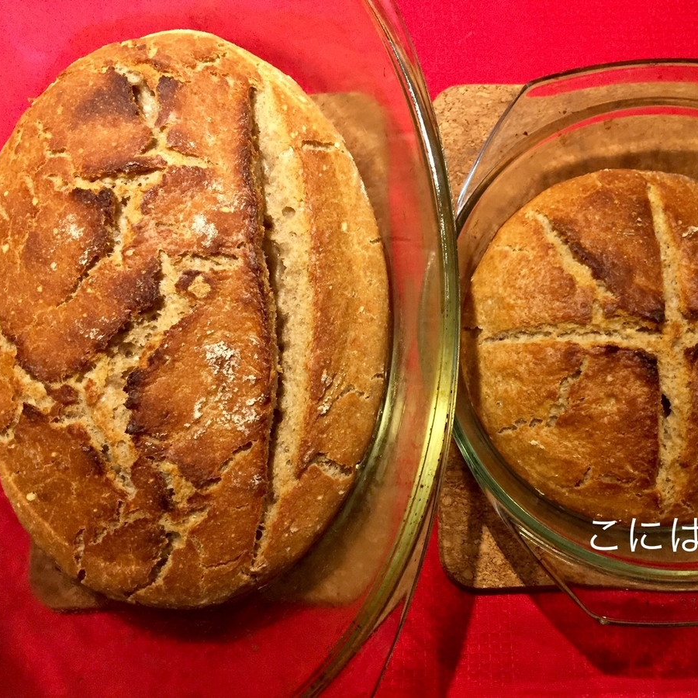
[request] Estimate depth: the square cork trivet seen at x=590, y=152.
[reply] 38.1 centimetres
